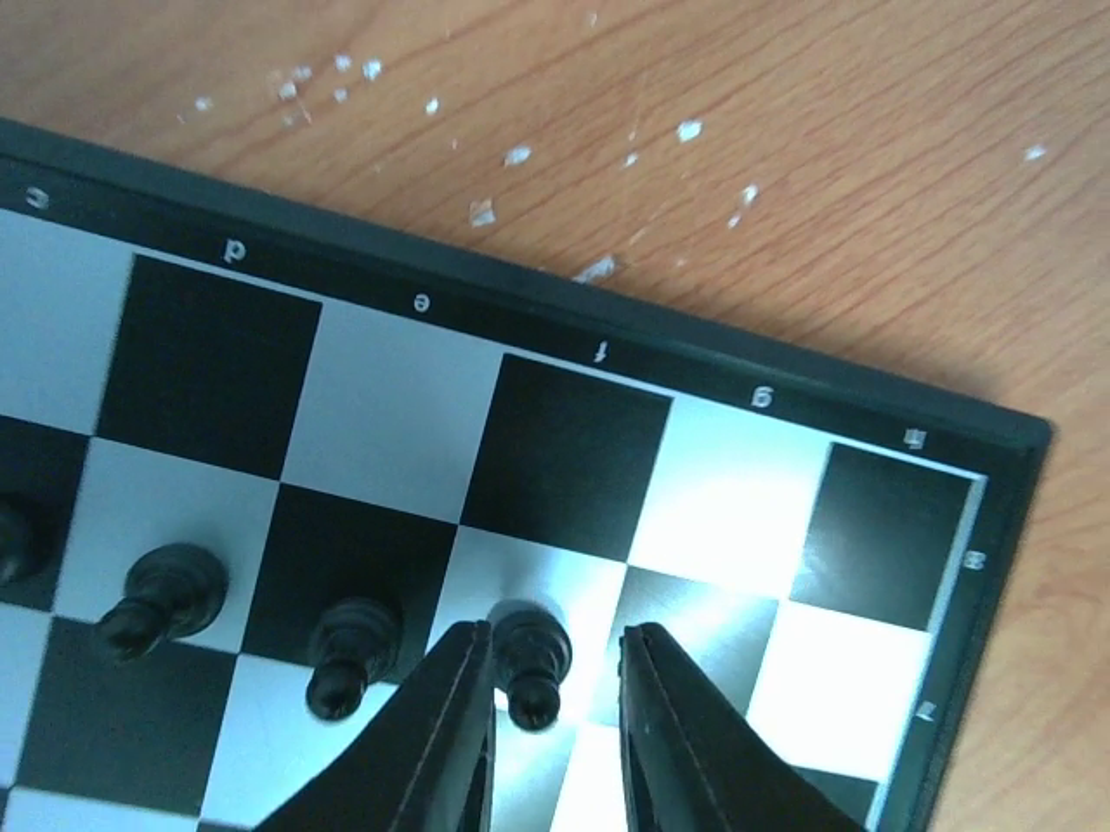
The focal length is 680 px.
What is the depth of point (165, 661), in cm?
11.7
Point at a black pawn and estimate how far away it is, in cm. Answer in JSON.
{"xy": [176, 588], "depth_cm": 10.6}
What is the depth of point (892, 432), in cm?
12.7
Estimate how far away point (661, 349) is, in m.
0.121
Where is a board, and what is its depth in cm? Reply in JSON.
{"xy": [429, 425], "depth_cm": 11.8}
